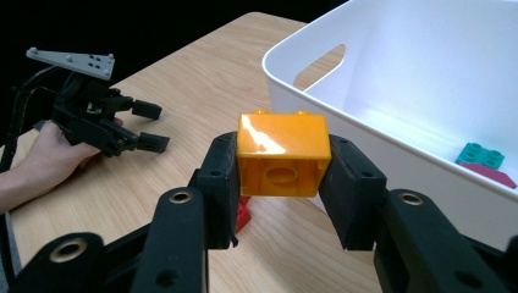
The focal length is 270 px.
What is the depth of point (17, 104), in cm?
30.9
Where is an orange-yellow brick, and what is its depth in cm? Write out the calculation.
Position in the image: (282, 153)
Edge pixels: (236, 153), (330, 153)
Apparent size = 330 - 236 = 94 px
Real size ~ 3.2 cm
Depth = focal length * real size / apparent size = 270 * 3.2 / 94 = 9.2 cm
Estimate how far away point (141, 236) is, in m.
0.067
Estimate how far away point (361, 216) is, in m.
0.075
